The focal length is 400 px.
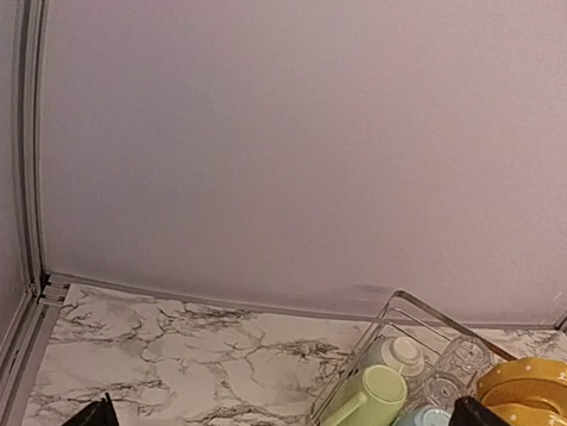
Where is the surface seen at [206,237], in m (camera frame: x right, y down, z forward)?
(-0.115, 0.036, 0.588)

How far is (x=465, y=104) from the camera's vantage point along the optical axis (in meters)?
0.520

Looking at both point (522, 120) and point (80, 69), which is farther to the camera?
point (522, 120)

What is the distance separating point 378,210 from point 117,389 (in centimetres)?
44.8

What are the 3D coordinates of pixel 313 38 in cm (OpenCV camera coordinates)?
(3.6, -21.1, 45.5)

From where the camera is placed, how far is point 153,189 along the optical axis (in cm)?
53.6

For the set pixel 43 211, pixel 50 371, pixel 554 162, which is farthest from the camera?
pixel 554 162

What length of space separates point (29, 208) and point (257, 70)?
37.4 cm

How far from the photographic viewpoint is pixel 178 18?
1.384 feet

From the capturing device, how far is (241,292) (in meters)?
0.650

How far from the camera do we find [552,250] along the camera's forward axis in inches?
27.84

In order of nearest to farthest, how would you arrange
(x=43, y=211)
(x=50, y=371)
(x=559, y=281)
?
1. (x=50, y=371)
2. (x=43, y=211)
3. (x=559, y=281)

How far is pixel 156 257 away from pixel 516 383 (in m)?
0.549

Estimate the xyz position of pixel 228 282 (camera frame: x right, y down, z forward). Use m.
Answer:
(-0.088, 0.112, 0.636)

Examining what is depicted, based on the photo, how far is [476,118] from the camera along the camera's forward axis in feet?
1.749

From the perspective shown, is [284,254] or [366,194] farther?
[284,254]

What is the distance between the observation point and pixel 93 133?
48.1 centimetres

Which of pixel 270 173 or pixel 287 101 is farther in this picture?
pixel 270 173

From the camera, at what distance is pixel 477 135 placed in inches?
21.61

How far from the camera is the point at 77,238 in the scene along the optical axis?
0.561 meters

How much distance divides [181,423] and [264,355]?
6.69 inches

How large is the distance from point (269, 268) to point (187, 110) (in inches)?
11.03

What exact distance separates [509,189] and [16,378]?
79.6cm
